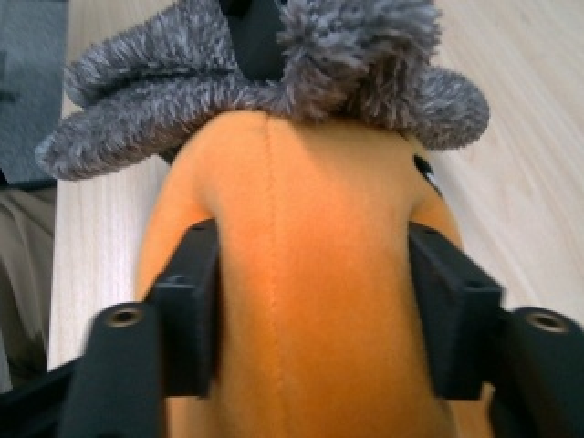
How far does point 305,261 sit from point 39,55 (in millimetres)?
1463

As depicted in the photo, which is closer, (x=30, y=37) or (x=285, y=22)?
(x=285, y=22)

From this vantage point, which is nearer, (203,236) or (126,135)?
(203,236)

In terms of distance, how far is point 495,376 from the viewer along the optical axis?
0.071 meters

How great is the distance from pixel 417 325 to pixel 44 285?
275 mm

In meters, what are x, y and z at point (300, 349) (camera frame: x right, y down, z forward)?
(0.001, 0.024, 0.074)

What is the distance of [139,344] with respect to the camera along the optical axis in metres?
0.058

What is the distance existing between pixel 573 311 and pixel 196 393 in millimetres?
198

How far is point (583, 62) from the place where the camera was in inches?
11.55

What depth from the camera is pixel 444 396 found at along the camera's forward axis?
7.6cm

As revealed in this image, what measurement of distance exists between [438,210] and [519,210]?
146 mm

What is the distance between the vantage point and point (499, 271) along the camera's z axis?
20.5 cm

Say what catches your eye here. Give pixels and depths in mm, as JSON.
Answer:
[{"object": "orange plush toy", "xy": [294, 274], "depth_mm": 77}]

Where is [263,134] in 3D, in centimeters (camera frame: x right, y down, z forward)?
(-0.6, -1.9, 8.8)

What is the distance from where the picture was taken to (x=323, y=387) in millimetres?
74

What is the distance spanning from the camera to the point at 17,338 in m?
0.257

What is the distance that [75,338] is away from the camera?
0.173 metres

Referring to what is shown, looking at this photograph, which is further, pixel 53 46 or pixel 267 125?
pixel 53 46
